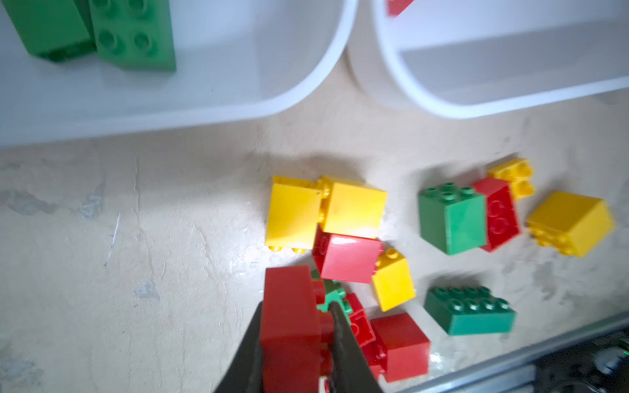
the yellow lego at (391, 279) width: 0.03 m
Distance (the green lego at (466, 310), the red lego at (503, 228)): 0.07 m
